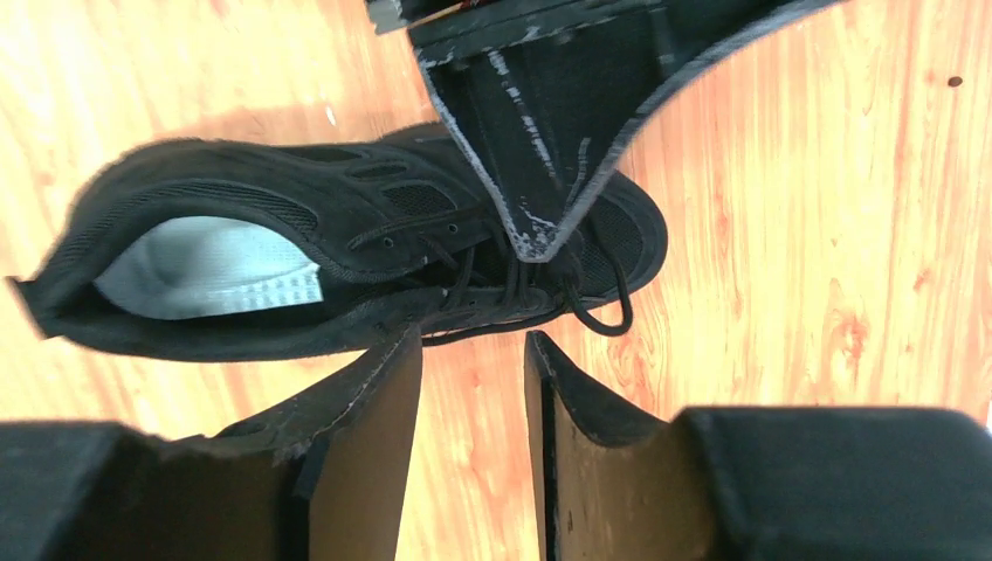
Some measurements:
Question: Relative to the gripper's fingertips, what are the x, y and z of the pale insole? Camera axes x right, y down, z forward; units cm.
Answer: (-11.7, -2.3, 7.0)

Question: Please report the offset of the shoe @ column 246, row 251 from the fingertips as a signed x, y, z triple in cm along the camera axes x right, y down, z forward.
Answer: (-10.3, -2.9, 7.4)

